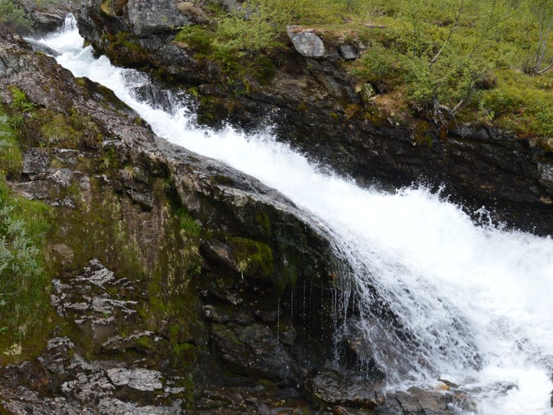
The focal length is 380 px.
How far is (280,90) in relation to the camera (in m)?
17.2

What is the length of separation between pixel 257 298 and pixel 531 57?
60.3 ft

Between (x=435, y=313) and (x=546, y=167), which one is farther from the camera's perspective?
(x=546, y=167)

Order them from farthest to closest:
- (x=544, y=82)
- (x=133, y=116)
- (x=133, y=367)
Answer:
(x=544, y=82) > (x=133, y=116) > (x=133, y=367)

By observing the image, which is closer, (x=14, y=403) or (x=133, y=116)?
(x=14, y=403)

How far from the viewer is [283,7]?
61.2 feet

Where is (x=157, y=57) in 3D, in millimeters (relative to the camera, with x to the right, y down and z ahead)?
(-5917, -7444, 18137)

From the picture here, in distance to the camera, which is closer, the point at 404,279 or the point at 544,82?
the point at 404,279

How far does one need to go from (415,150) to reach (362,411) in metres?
10.3

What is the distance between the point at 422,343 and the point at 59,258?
9.29 meters

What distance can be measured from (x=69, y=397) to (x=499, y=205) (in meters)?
14.9

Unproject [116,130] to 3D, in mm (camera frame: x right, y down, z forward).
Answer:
(-4634, -2229, 10624)

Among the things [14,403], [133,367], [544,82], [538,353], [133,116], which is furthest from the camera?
[544,82]

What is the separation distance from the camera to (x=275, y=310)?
9.51 m

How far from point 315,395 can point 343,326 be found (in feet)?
6.72

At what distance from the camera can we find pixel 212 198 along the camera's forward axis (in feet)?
31.0

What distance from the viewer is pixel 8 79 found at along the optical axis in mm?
10465

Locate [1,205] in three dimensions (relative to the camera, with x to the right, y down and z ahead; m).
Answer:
(-5.53, -0.05, 7.27)

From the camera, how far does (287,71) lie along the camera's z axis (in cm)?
1771

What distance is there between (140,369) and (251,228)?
4.01 metres

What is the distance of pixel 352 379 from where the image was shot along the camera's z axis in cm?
963

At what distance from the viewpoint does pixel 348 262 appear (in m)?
10.7

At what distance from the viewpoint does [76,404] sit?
6045mm
